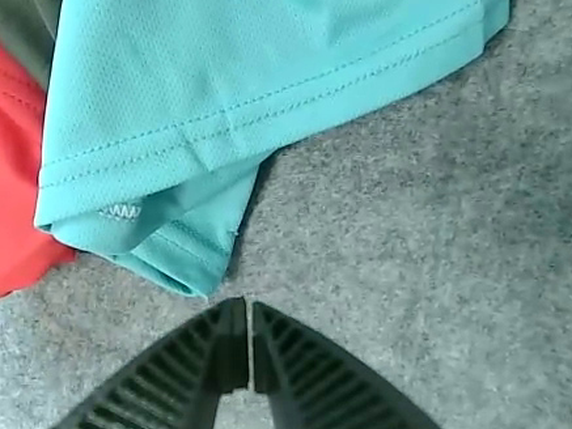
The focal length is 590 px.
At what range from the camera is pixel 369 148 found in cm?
21.3

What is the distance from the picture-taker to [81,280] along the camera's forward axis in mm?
252

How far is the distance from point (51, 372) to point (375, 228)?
0.15m

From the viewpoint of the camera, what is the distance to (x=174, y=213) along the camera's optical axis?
0.20 m

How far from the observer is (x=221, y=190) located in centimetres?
20.9

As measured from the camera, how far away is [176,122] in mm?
169

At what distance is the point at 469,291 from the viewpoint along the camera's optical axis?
0.20m

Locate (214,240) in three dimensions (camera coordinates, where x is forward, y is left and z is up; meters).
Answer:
(0.218, 0.027, -0.009)

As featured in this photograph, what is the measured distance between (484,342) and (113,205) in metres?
0.13

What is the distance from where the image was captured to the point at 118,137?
16.6cm

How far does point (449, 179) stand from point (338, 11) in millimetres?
70

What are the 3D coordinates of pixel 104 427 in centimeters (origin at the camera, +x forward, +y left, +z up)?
(9.3, 2.9, -3.3)

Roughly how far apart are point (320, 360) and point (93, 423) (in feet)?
0.13

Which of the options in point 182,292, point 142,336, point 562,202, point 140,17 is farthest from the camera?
point 142,336

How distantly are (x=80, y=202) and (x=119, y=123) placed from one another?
2.5 centimetres

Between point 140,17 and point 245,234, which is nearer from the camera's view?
point 140,17

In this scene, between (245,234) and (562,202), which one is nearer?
(562,202)

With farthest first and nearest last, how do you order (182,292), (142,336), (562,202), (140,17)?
1. (142,336)
2. (182,292)
3. (562,202)
4. (140,17)

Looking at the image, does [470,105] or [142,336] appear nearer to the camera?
[470,105]

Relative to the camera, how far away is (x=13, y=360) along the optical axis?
263 millimetres

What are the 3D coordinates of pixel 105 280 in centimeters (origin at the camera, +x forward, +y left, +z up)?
(24.8, 7.6, -2.8)

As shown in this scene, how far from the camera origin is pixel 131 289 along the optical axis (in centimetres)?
24.5

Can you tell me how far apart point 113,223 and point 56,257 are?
4.3 cm
